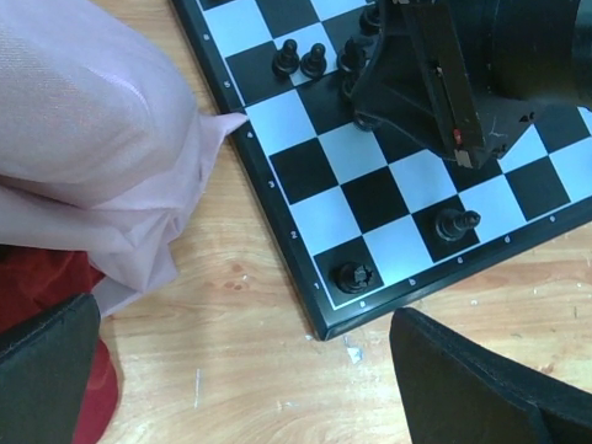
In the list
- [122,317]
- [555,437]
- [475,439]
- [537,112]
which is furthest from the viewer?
[122,317]

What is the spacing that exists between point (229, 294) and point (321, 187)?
0.271 feet

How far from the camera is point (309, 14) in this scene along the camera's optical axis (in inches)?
12.97

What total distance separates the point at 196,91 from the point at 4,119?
9.70 inches

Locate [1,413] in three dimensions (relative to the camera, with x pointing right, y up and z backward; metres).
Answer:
(-0.052, -0.034, -0.087)

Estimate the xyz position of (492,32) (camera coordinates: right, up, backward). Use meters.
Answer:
(0.066, 0.064, -0.189)

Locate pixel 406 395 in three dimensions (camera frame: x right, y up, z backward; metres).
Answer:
(0.028, -0.044, -0.136)

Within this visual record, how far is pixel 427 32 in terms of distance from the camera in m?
0.190

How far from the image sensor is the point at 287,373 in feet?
1.009

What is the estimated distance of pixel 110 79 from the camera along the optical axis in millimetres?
133

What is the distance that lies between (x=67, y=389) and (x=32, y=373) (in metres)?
0.022

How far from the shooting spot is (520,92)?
199 mm

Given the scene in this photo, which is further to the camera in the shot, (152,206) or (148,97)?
(152,206)

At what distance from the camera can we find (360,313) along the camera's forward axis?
30.4 centimetres

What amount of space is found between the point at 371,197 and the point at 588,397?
231 mm

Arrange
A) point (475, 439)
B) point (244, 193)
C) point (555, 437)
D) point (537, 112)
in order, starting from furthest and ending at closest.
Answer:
point (244, 193) → point (537, 112) → point (475, 439) → point (555, 437)

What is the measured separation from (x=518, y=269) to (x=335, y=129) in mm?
143

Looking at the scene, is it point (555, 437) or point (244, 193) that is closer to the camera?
point (555, 437)

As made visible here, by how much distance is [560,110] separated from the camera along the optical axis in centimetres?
34.4

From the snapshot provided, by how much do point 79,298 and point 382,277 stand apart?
0.205 meters

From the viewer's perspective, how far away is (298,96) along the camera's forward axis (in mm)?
320

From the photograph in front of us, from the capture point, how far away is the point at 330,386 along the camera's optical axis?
0.310 meters

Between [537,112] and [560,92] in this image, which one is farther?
[537,112]
